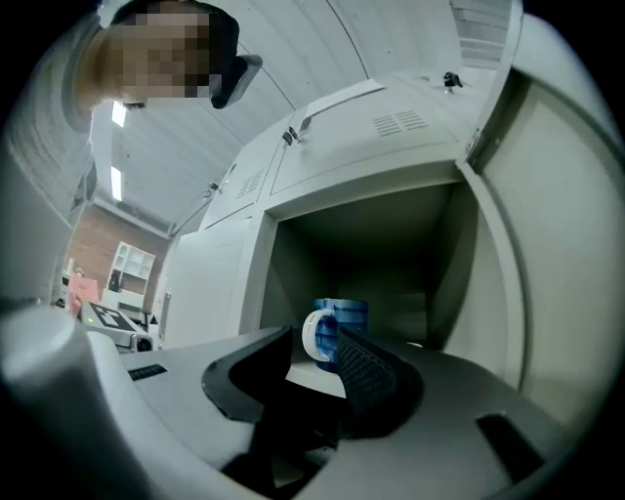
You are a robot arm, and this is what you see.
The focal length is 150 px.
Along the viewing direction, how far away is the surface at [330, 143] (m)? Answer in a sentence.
The surface at [330, 143] sits 0.198 m from the camera.

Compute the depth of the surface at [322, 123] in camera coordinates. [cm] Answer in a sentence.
The surface at [322, 123] appears at a camera distance of 24.4 cm.

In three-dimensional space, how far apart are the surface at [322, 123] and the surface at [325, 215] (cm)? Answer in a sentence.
The Euclidean distance from the surface at [322, 123] to the surface at [325, 215] measures 19.9 cm.

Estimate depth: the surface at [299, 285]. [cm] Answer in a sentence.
The distance from the camera to the surface at [299, 285] is 30.8 cm.

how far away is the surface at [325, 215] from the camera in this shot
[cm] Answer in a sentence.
The distance between the lens and the surface at [325, 215] is 25.0 cm.

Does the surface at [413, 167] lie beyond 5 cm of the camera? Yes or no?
Yes.

